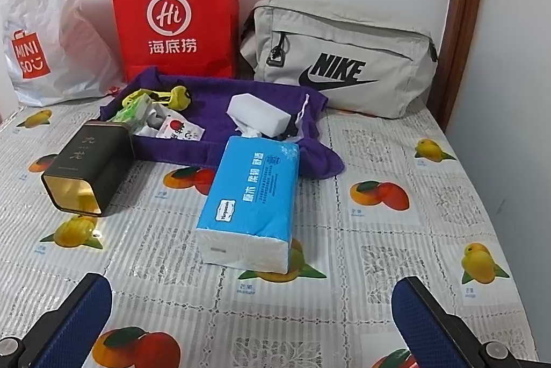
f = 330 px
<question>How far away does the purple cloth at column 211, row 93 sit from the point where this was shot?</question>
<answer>Around 60.2 centimetres.</answer>
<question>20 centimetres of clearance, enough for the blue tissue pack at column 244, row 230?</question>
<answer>yes</answer>
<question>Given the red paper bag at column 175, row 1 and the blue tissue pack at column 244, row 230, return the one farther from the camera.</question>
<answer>The red paper bag is the more distant one.</answer>
